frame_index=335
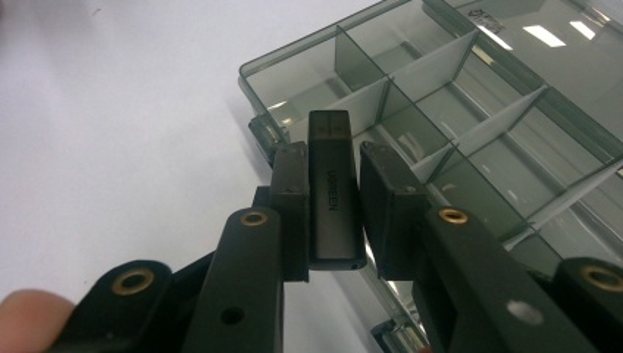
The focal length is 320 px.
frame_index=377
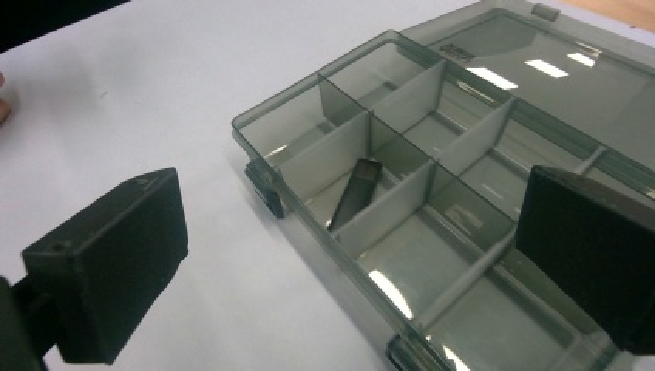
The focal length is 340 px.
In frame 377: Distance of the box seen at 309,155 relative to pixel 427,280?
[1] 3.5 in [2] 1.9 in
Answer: 1
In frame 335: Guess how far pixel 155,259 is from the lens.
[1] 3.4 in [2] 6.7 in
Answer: 2
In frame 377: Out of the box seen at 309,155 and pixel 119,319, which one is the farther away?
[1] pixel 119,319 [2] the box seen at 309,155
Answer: 2
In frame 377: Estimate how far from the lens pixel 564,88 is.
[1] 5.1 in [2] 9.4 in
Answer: 2
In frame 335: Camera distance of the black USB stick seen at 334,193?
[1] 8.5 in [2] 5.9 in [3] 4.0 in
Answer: 3
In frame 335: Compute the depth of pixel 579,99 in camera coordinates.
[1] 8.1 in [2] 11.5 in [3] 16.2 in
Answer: 1
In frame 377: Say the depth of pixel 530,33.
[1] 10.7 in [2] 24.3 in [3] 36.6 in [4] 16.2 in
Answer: 1
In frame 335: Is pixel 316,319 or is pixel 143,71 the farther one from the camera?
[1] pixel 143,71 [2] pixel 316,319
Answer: 1
